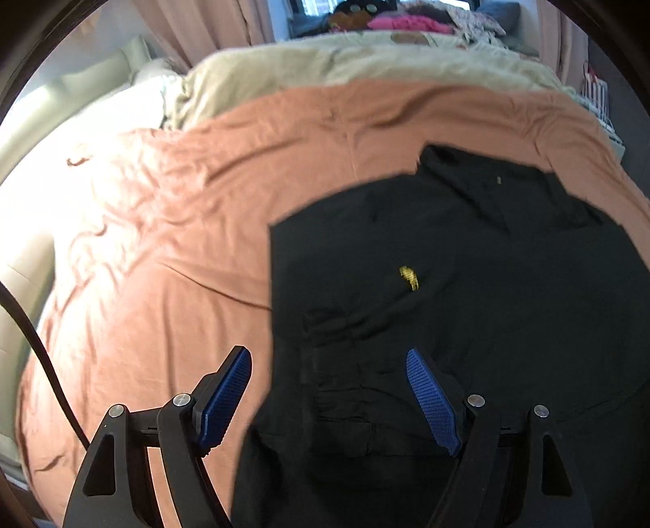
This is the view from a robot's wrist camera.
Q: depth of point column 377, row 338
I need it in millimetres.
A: roughly 165 mm
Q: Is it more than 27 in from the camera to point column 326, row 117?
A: no
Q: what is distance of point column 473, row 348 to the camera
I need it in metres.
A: roughly 0.147 m
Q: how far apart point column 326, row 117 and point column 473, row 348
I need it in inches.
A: roughly 17.4 in
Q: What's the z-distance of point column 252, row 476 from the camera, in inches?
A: roughly 5.0 in
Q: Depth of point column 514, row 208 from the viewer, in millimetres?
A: roughly 215 mm
